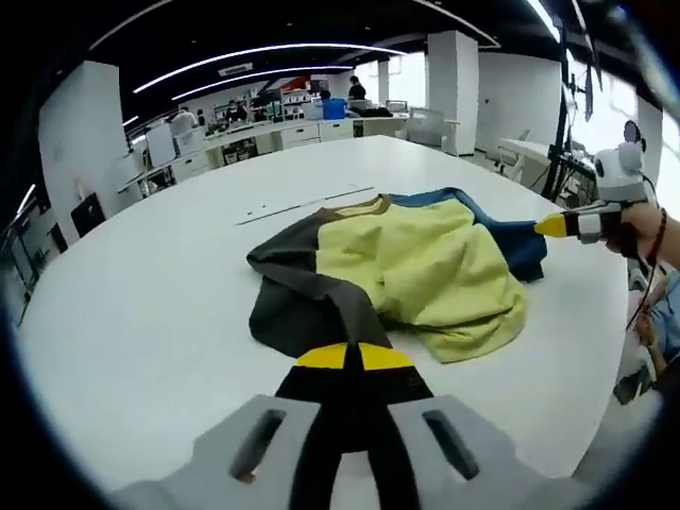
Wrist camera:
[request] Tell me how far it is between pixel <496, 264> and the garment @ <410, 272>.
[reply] Somewhere around 9.8 centimeters.
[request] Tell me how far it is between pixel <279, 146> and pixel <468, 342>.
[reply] Somewhere around 242.1 centimeters.
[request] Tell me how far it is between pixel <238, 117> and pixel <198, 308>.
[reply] Somewhere around 564.5 centimeters.
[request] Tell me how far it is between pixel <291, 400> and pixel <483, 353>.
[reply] Somewhere around 18.1 centimeters.
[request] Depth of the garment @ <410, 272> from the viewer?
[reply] Somewhere near 19.3 centimeters.
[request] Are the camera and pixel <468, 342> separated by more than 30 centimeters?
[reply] No.
